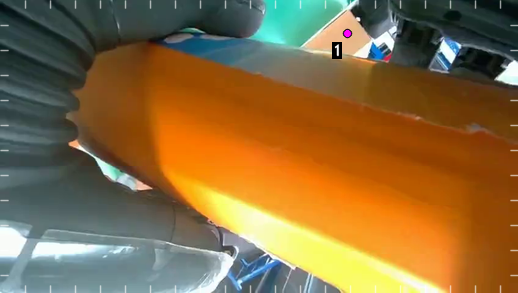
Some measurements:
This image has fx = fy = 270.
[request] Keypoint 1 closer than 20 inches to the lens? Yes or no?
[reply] No.
